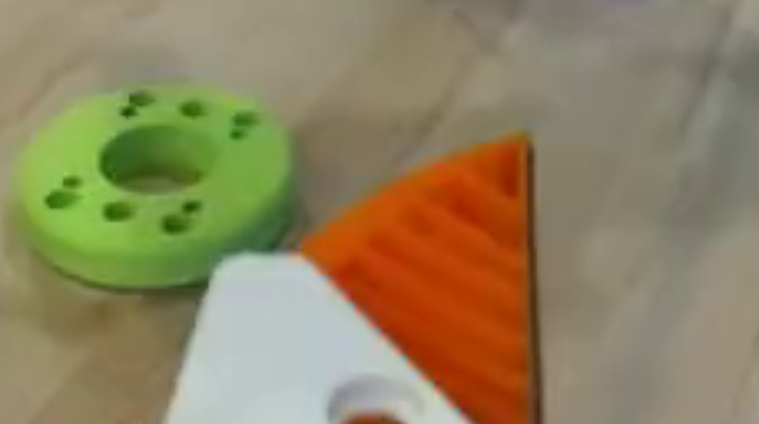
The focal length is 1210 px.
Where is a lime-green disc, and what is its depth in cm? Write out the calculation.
Location: (154, 170)
Opposite edges: (18, 187), (290, 187)
Span in pixels = 290 - 18 = 272 px
Actual span ≈ 8.6 cm
Distance from the camera = focal length · actual span / span in pixels = 1210 · 8.6 / 272 = 38.3 cm
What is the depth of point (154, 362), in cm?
36.0
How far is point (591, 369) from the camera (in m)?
0.38
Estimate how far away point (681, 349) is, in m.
0.39
